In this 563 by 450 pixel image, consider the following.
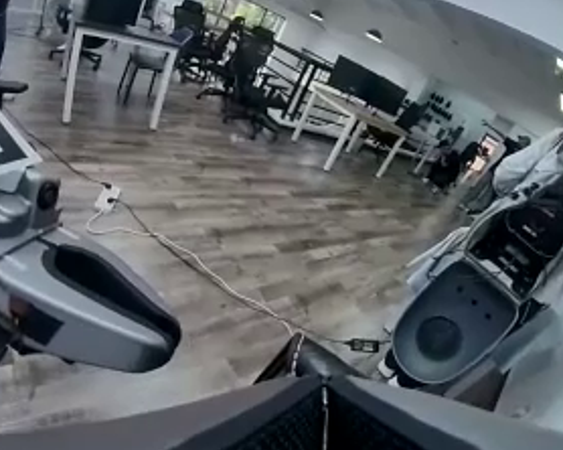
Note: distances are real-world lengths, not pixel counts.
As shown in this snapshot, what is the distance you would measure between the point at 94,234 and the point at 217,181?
1.03 metres

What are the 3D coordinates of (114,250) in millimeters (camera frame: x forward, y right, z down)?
(1408, -806, 119)

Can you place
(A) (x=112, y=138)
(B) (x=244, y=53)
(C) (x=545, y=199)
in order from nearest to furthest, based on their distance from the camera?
(C) (x=545, y=199) → (A) (x=112, y=138) → (B) (x=244, y=53)

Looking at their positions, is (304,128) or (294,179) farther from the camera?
(304,128)

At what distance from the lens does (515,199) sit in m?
0.81

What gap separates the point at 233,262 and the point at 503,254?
1296 mm

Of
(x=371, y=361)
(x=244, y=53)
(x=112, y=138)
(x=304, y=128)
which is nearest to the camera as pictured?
(x=371, y=361)

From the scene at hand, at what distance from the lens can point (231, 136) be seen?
120.75 inches

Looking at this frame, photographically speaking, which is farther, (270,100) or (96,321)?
(270,100)

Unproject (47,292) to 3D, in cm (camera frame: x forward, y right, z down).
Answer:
(12.9, -11.2, 3.1)

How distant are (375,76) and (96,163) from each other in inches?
115.64

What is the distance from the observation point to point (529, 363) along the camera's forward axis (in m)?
1.38

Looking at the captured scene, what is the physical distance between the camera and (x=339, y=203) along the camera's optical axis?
2.83 meters

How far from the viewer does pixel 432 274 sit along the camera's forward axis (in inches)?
39.58

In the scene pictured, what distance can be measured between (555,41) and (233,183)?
2.76 meters

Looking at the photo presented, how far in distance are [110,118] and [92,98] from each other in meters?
0.47

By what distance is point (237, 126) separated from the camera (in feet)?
11.08

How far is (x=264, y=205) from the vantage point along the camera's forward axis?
7.424 ft

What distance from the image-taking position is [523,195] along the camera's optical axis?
77.9cm

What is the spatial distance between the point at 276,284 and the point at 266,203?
32.05 inches

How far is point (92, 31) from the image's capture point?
1.74 meters

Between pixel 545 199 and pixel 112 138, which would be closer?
pixel 545 199

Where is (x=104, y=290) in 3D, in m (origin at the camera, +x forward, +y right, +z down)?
(0.186, -0.115, 0.042)
